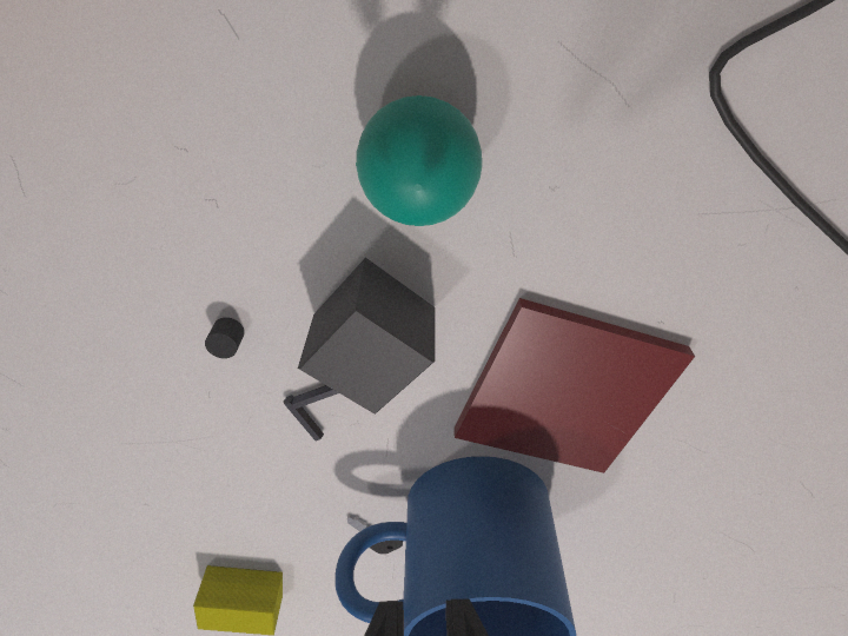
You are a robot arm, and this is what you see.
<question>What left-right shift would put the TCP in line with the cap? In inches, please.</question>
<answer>3.4 inches to the left</answer>
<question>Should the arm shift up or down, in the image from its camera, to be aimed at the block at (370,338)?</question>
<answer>Up</answer>
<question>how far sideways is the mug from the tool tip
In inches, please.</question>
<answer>1.0 inches to the right</answer>
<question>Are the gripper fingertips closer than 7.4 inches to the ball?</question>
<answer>Yes</answer>
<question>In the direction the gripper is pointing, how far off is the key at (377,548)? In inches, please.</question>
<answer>6.6 inches</answer>
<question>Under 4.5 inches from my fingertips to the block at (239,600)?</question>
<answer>No</answer>
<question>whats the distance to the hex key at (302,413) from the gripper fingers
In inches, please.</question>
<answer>6.5 inches</answer>
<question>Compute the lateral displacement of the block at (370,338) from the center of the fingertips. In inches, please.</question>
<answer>0.7 inches to the left</answer>
